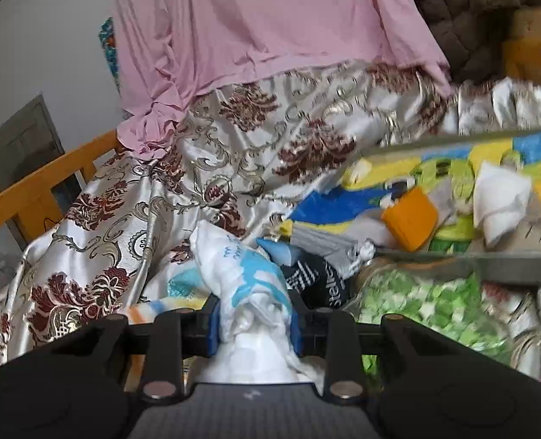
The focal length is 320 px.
Between the spot at (146,257) and the spot at (93,301), what's the distance in centimeters? Answer: 9.3 cm
From the camera's point of view, how much farther is the spot at (237,143) than the spot at (406,289) in centimeters? Answer: 42.9 cm
Can you tell how far the spot at (226,119) is from the camera in centimeters? Answer: 72.5 cm
Farther one, the spot at (146,257) or the spot at (278,139)? Answer: The spot at (278,139)
Please estimate how far the spot at (226,119) lies from the spot at (237,143). Report lengths in centimeters. Answer: 10.8 cm
In this picture, how far from the camera is the spot at (93,301) in centimeters? Answer: 33.3 cm
For this image, determine the depth of the spot at (118,259). Report lengths in centimeters. Answer: 40.1 cm
Give the 3D distance separating the spot at (406,289) and the spot at (278,139). Report lengths in centimeters. Answer: 47.3 cm
